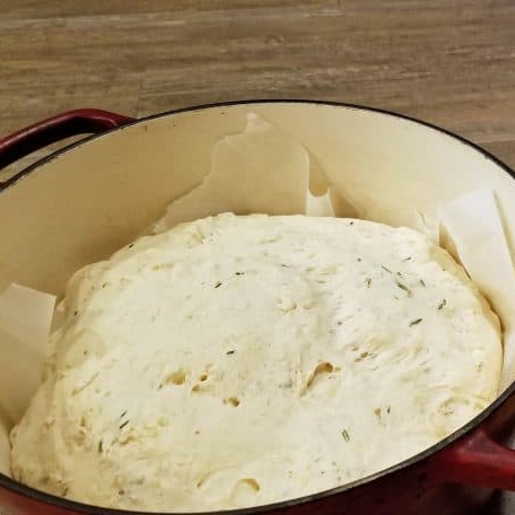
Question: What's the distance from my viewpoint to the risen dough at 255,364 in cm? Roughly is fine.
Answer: 56

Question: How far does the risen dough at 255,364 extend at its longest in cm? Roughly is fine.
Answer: 25

